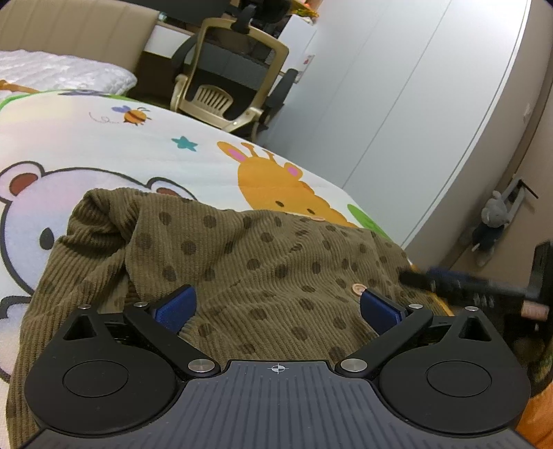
| the spot at pixel 174,341 z-depth | 7cm |
| the spot at pixel 439,120 z-depth | 72cm |
| the spot at pixel 353,94 z-depth | 106cm |
| the spot at pixel 395,225 z-depth | 85cm |
